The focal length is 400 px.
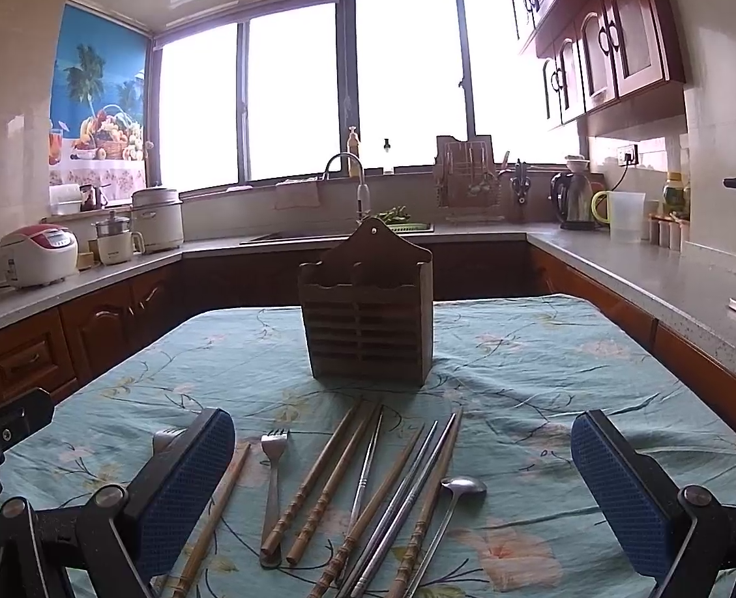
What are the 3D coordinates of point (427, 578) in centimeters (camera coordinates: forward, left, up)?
(18.2, -3.0, -15.6)

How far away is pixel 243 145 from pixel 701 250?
2.125 metres

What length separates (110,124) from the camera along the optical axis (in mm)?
1708

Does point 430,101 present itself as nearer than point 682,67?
No

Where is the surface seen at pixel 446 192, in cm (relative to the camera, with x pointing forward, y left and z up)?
(166.4, -33.3, 46.0)

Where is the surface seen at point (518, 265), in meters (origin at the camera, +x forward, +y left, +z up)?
(1.306, -0.515, 0.115)

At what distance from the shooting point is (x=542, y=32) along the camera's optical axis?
1264mm

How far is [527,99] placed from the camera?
5.812ft

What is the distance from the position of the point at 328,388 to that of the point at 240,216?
1752mm

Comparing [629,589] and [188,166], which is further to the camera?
[188,166]

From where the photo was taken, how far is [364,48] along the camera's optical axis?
71.72 inches

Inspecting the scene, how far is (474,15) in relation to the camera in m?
1.686

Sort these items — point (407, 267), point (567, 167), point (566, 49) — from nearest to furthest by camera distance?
point (407, 267) → point (566, 49) → point (567, 167)

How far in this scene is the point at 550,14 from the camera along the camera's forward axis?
3.523 feet

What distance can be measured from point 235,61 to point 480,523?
2.437 m

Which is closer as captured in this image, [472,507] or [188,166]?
[472,507]

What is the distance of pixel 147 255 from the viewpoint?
1.477m

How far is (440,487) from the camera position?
0.258 m

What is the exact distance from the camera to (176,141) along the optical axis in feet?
6.896

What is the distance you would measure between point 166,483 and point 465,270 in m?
1.332

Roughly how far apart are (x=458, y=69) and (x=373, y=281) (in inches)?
72.53

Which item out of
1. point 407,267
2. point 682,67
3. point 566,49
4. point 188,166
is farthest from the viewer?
point 188,166

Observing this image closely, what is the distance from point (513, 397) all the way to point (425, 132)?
1.799 metres
